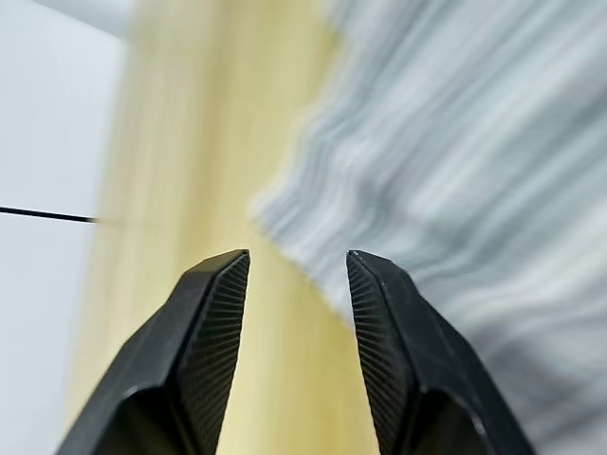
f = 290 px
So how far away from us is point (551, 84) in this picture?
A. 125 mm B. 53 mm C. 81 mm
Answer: C
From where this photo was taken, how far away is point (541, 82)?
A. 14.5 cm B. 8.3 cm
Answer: B
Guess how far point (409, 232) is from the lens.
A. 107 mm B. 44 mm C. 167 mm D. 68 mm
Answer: A
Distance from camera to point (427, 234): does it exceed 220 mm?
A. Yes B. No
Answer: B
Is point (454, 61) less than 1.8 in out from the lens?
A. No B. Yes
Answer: A
